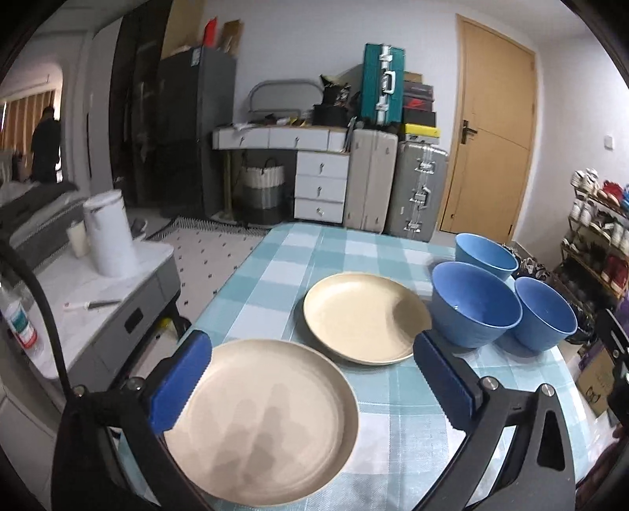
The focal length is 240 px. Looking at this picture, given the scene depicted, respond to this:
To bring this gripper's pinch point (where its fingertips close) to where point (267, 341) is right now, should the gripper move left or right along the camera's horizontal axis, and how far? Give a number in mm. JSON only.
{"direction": "left", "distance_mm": 53}

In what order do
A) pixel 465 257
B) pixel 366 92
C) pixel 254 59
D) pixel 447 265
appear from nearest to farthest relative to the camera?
pixel 447 265
pixel 465 257
pixel 366 92
pixel 254 59

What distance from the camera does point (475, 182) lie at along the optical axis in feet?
5.748

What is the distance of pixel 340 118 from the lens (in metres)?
1.386

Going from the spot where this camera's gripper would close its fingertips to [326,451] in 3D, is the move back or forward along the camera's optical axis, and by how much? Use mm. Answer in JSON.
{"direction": "forward", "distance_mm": 53}

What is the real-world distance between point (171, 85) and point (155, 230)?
1.202 metres

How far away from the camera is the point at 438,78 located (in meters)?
1.376

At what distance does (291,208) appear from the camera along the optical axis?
1.813m

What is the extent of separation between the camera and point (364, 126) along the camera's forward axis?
137.8 cm

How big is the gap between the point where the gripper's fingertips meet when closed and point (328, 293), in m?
0.274

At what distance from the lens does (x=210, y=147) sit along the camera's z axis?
1.635 m

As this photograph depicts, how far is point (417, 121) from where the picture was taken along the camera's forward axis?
1.337 metres

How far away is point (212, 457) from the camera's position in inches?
6.45

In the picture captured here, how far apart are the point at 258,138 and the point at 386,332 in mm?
1544

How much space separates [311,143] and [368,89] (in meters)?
0.537

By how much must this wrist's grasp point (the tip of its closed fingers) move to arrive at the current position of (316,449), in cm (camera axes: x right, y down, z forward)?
(0.4, 15.2, 5.6)

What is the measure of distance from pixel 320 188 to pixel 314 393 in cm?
148.9

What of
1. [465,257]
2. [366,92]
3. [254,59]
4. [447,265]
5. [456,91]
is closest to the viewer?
[447,265]

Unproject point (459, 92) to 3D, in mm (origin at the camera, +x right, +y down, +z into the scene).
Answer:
(1247, -1426, 1390)

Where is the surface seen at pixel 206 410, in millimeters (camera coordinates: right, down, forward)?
(-115, 163, 208)

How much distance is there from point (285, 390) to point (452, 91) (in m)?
2.298

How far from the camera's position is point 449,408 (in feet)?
0.214

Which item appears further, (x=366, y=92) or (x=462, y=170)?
(x=462, y=170)

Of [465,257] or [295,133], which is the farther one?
[295,133]

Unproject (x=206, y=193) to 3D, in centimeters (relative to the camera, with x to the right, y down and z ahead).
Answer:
(-84.2, -53.4, 173.5)

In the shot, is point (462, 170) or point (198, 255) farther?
point (462, 170)

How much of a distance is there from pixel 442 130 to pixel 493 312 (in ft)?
6.274
